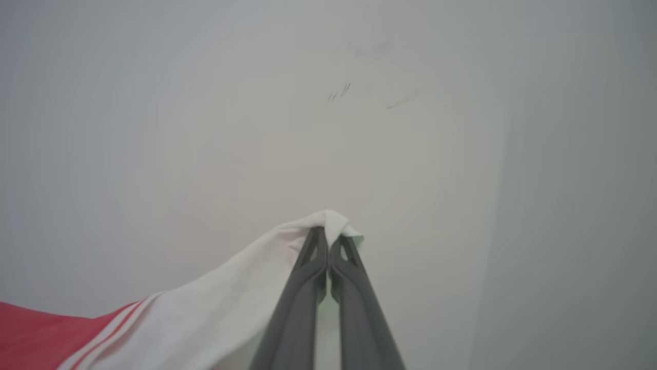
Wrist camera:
Work out how far pixel [558, 21] is from the camera's viewpoint.
=> roughly 13.3 inches
Work out how far pixel [424, 344] is from the camera's viewpoint.
=> roughly 16.7 inches
Work out how far pixel [258, 113] is from the camera's viewpoint.
=> roughly 16.3 inches
Work out how far pixel [472, 267] is from the camera's viewpoint.
=> roughly 16.3 inches
How far from pixel [472, 267] is pixel [558, 21]?
=> roughly 15.1 inches
What's the as-the-crow-flies distance from pixel [258, 113] to pixel [424, 344]?
=> roughly 18.8 inches
